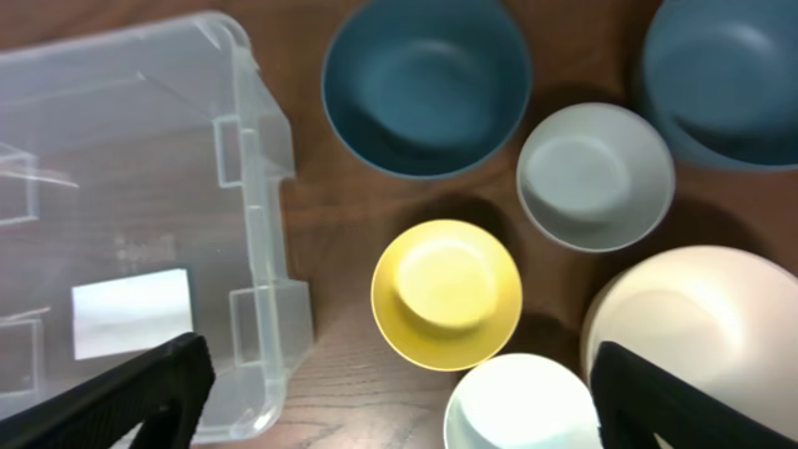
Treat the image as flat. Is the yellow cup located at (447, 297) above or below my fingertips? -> above
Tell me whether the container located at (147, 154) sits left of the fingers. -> yep
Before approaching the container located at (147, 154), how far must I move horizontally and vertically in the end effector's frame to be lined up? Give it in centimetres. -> left 25.3, then down 3.4
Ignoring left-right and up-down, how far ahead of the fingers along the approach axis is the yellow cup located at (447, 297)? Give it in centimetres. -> 23.4
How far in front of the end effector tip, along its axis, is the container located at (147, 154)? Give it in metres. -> 0.325
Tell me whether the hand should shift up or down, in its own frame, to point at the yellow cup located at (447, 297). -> down
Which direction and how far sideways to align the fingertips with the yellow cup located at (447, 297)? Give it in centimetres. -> right 4.5
